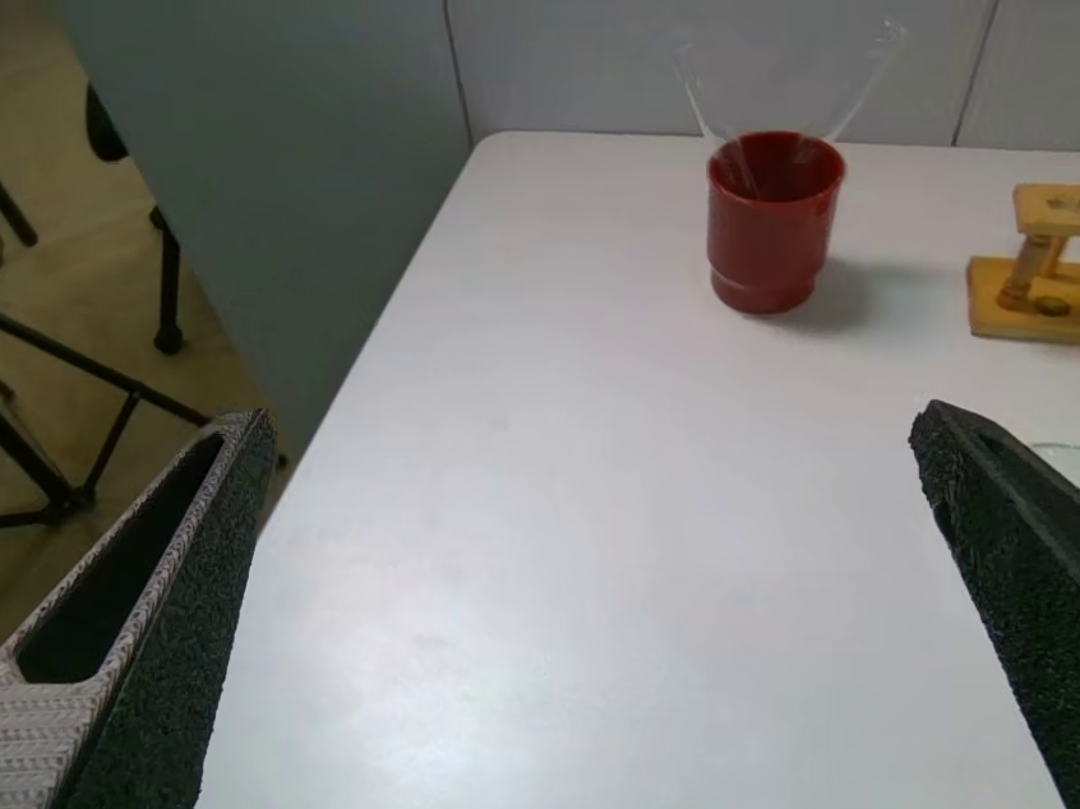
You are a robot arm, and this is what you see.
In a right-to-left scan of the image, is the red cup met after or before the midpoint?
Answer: before
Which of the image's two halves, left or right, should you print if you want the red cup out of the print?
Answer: left
